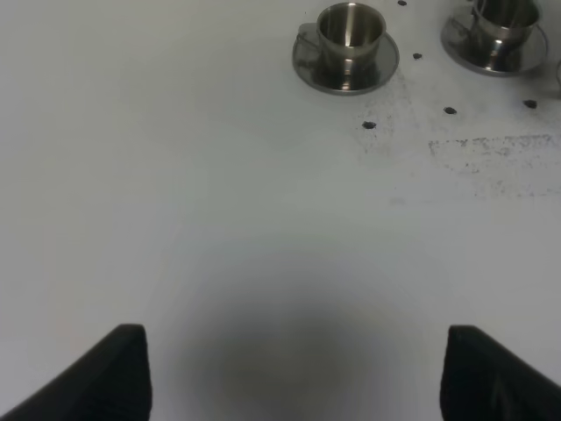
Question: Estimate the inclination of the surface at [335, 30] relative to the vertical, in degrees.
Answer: 41

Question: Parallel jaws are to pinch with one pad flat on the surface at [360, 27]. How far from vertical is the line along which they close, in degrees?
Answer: 50

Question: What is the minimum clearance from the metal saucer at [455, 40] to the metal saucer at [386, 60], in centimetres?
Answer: 4.3

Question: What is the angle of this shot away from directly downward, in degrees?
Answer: 32

